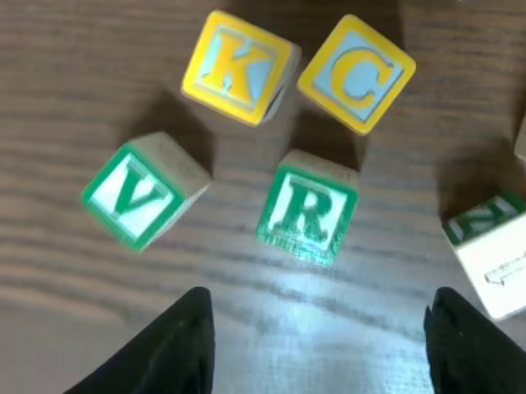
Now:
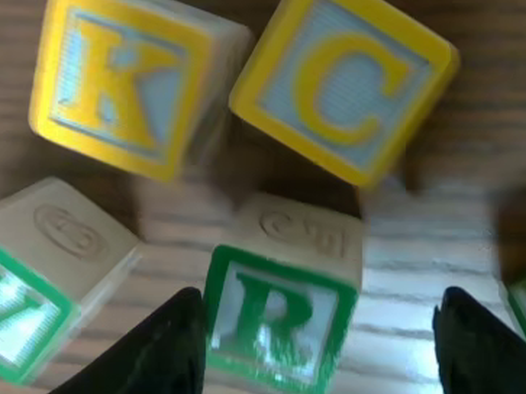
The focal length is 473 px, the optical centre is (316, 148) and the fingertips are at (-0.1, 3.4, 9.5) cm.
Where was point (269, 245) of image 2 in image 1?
[309, 167]
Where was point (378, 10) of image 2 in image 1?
[380, 40]
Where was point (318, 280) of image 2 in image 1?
[336, 187]
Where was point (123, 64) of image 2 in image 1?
[241, 57]
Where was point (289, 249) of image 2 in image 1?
[320, 170]
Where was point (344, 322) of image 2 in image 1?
[349, 213]
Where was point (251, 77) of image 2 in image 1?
[310, 69]
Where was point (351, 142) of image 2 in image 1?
[359, 106]
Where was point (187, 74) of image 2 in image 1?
[275, 66]
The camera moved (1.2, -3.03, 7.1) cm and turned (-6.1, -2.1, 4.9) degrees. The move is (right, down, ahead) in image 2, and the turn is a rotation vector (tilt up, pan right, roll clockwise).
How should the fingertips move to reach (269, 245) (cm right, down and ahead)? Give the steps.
Match in image 1: (309, 167)
Lens distortion: small
Without the rotation = (309, 167) rotated by (6.1, 2.1, -4.9) degrees = (326, 116)
Shift in y = 116 − 245 = -129 px
Pixels from centre = 116 − 148 = -32 px
Depth = (focal length × move down − pixels from centre × move ahead) / shift = (473 × (-3.03) − (-32) × 7.1) / (-129) = (-1433.19 − (-227.2)) / (-129) = -1205.99 / (-129) = 9.3 cm
Right of the camera = (x − centre x) × depth / focal length = (269 − 316) × 9.3 / 473 = -0.9 cm
Down from the camera = (y − centre y) × depth / focal length = (245 − 148) × 9.3 / 473 = 1.9 cm
Offset = (right, down, depth) − fingertips = (-0.9, 1.9, 9.3) − (-0.1, 3.4, 9.5) = (-0.8, -1.5, -0.2) cm
Is that point where the fingertips would close? maybe
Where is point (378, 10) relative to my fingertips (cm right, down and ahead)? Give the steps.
Match in image 1: (380, 40)
Lens distortion: small
Without the rotation = (380, 40) rotated by (6.1, 2.1, -4.9) degrees = (388, -21)
Shift in y = -21 − 10 = -31 px
Pixels from centre = -21 − 148 = -169 px
Depth = (focal length × move down − pixels from centre × move ahead) / shift = (473 × (-3.03) − (-169) × 7.1) / (-31) = (-1433.19 − (-1199.9)) / (-31) = -233.29 / (-31) = 7.5 cm
Right of the camera = (x − centre x) × depth / focal length = (378 − 316) × 7.5 / 473 = 1.0 cm
Down from the camera = (y − centre y) × depth / focal length = (10 − 148) × 7.5 / 473 = -2.2 cm
Offset = (right, down, depth) − fingertips = (1.0, -2.2, 7.5) − (-0.1, 3.4, 9.5) = (1.1, -5.6, -2.0) cm
Is that point where the fingertips would close? no
